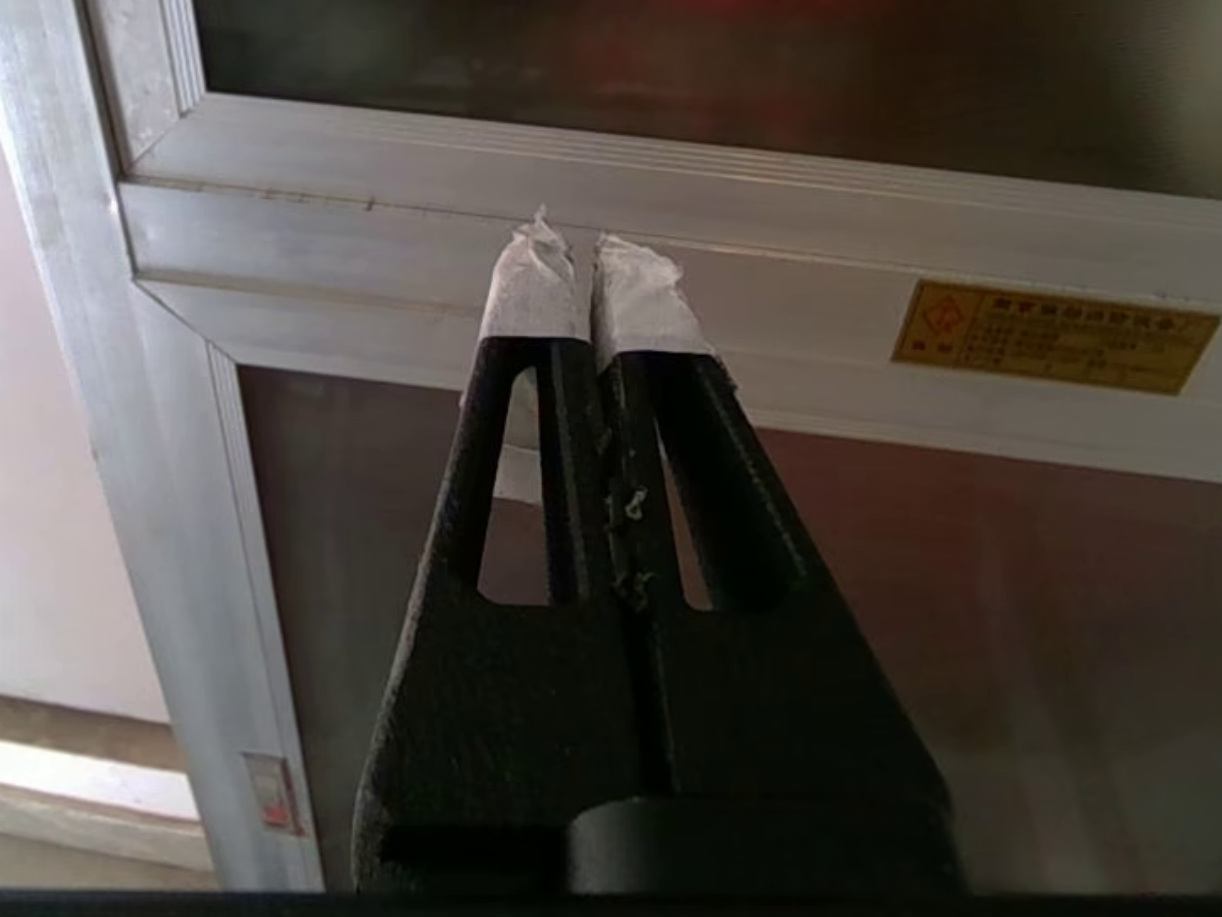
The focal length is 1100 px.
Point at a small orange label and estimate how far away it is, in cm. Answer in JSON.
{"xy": [1055, 336], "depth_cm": 34.8}
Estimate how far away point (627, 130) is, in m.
0.34
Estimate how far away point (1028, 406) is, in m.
0.36
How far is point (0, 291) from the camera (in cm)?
71.4
